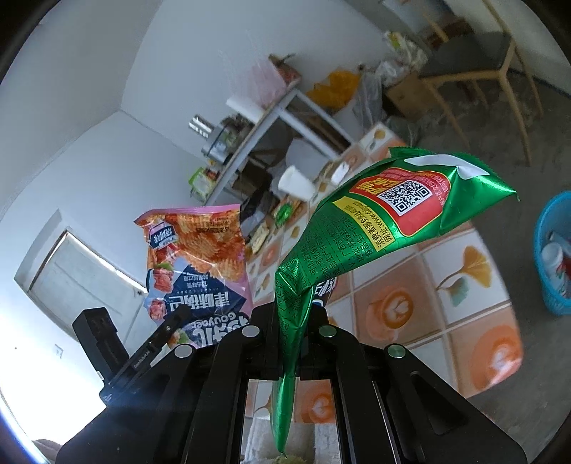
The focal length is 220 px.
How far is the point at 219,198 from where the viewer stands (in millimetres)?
1951

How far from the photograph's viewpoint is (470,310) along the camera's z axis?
0.138 m

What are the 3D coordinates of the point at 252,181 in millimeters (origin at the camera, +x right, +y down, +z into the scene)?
(-385, -526, 2068)

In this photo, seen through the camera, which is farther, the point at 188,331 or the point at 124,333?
the point at 124,333

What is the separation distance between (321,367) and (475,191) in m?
0.105

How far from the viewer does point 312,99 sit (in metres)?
1.495

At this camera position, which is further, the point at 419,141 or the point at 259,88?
the point at 419,141

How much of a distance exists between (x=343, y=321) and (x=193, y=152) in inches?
112.64

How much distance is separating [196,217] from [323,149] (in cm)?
84.8

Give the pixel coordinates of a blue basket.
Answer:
[553,257]

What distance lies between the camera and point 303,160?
5.075 feet

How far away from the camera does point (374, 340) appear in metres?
0.201

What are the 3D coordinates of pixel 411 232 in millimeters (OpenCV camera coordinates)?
(47, -1, 78)

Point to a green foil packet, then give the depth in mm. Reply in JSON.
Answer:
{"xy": [384, 222], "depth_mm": 80}

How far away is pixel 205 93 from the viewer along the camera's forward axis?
1.883 m

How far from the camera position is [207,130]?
1.128m

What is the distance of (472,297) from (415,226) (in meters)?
0.144

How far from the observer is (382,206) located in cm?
8.4

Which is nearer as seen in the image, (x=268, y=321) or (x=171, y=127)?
(x=268, y=321)
